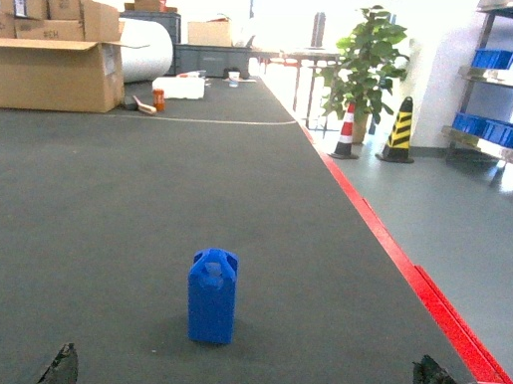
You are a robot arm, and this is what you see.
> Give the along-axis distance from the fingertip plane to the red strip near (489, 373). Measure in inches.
approx. 5.9 in
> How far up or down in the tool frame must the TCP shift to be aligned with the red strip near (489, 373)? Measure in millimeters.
185 mm down
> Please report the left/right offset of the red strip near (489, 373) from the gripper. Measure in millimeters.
214 mm to the right
